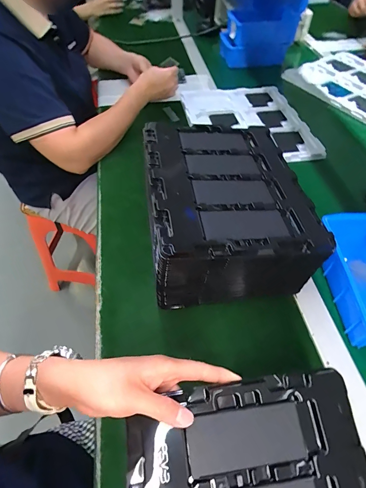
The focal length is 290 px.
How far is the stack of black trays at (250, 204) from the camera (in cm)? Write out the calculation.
Edges: (150, 232), (331, 233)
Physical size ≈ 28.9 cm
Size in pixels = √((331 − 150)² + (233 − 232)²) = 181 px
Distance = focal length × physical size ÷ size in pixels = 290 × 28.9 ÷ 181 = 46.3 cm
